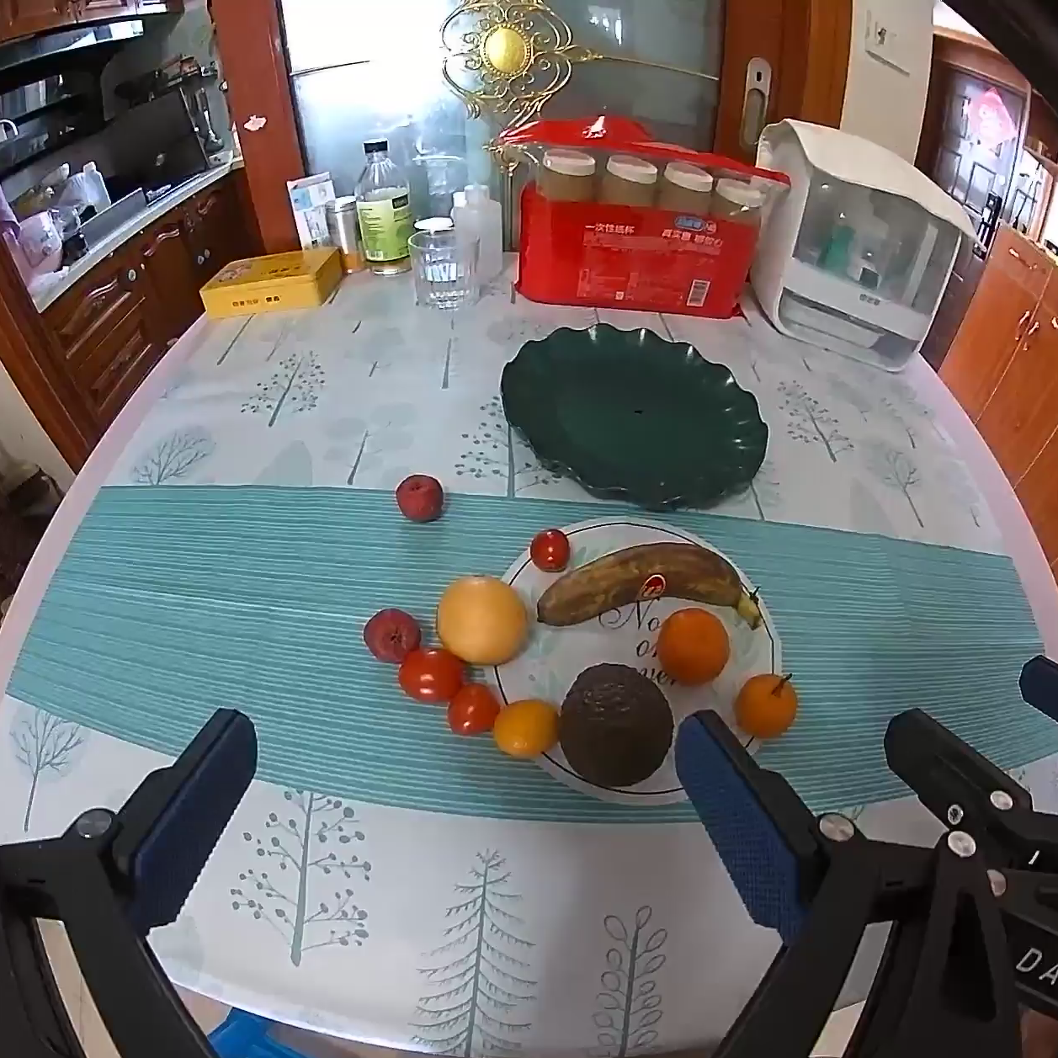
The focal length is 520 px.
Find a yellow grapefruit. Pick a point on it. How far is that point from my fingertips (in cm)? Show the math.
Where the fingertips would meet: pixel (459, 705), depth ~ 13.1 cm
Yellow grapefruit: pixel (482, 619), depth ~ 28.1 cm
Ahead = object depth - fingertip depth = 28.1 - 13.1 = 15.0 cm
Right of the fingertips ~ 1.3 cm
Down from the fingertips ~ -0.8 cm
Distance = sqrt(ahead**2 + right**2 + down**2) = sqrt(15.0**2 + 1.3**2 + (-0.8)**2) = 15.1 cm
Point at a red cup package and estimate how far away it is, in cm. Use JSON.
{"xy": [639, 244], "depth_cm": 46.4}
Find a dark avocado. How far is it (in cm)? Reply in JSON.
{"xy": [616, 723], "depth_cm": 24.4}
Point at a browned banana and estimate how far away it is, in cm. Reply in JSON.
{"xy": [639, 582], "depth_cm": 31.0}
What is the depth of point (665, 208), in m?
0.43
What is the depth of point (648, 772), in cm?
24.2
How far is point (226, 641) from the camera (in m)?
0.33
